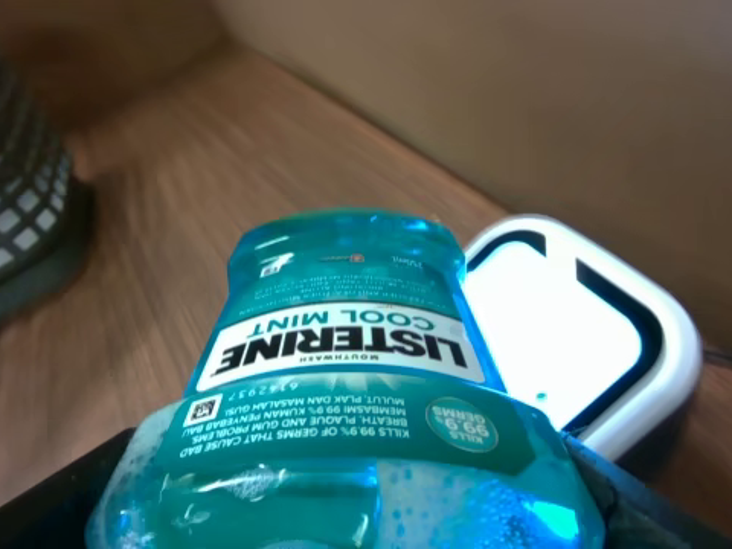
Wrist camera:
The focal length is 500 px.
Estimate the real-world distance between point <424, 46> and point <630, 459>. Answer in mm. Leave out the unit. 264
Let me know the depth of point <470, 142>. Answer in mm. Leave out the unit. 330
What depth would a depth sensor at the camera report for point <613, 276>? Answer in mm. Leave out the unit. 158
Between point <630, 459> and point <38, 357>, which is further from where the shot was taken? point <38, 357>
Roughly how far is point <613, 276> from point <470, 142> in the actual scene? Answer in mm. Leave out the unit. 194
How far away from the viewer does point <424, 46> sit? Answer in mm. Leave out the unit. 313
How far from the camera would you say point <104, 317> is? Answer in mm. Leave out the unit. 392
